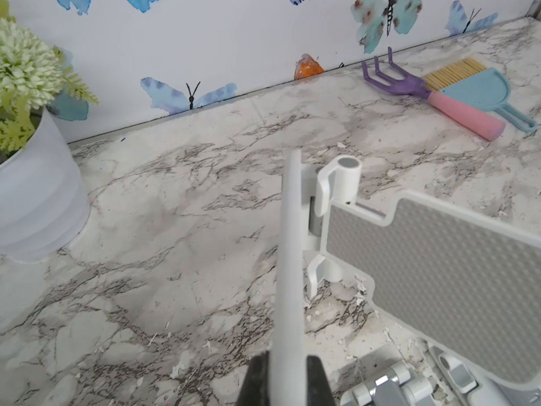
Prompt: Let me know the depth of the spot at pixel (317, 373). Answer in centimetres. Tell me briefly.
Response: The spot at pixel (317, 373) has a depth from the camera of 8.2 centimetres.

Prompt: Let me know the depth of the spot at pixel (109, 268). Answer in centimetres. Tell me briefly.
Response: The spot at pixel (109, 268) has a depth from the camera of 30.7 centimetres.

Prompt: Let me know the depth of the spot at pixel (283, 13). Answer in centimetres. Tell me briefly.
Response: The spot at pixel (283, 13) has a depth from the camera of 43.4 centimetres.

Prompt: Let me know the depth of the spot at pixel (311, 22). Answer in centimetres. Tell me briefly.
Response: The spot at pixel (311, 22) has a depth from the camera of 45.8 centimetres.

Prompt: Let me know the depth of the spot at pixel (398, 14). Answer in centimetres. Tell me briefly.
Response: The spot at pixel (398, 14) has a depth from the camera of 50.4 centimetres.

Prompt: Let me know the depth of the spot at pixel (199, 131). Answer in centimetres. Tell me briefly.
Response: The spot at pixel (199, 131) has a depth from the camera of 41.8 centimetres.

